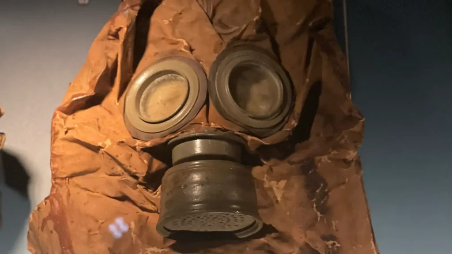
Measured across, the brass-colored ring at (229,102) comes to 0.095 meters.
Edge to edge, the mask nose section spans 0.094 meters.
The longest measurement of the perforated metal grille is around 0.086 meters.
The estimated length of the round eye piece at (164,97) is 0.098 meters.
